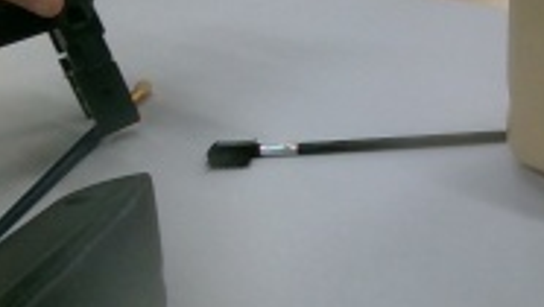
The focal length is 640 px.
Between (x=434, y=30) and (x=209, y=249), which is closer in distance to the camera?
(x=209, y=249)

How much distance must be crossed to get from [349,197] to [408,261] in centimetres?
5.6

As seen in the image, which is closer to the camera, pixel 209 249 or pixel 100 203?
pixel 100 203

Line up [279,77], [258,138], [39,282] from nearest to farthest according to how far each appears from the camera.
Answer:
[39,282] → [258,138] → [279,77]

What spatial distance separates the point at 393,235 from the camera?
27.6 centimetres

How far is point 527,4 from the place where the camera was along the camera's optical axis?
0.25 meters

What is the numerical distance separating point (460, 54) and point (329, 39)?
105mm

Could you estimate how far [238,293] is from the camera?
0.26 meters

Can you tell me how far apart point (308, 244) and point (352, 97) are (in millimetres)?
138

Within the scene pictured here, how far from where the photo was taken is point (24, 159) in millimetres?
392

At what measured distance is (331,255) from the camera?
10.67 inches

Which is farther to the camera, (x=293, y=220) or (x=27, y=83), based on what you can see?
(x=27, y=83)

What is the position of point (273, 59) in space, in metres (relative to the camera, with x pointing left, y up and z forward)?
(-0.003, 0.067, 0.462)

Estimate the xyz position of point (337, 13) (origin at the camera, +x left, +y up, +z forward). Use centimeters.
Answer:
(-5.5, 11.7, 52.8)

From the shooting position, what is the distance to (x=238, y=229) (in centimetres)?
29.9

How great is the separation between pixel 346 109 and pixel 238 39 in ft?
0.52

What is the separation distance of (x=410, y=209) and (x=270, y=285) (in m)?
0.07

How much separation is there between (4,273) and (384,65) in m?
0.38

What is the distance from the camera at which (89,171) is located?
36.8cm

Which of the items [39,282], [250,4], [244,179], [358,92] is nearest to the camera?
[39,282]

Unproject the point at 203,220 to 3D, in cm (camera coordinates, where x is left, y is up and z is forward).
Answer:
(3.0, -3.1, 31.0)

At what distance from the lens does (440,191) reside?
0.969ft

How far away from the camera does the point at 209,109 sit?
0.41 m
